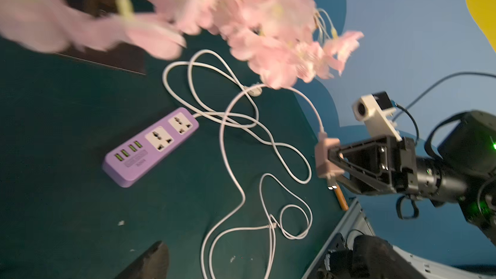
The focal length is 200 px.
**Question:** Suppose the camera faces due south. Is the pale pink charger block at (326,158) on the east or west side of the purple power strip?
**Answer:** west

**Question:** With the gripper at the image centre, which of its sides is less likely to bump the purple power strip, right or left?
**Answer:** right

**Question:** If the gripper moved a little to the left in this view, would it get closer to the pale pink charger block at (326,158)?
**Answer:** no

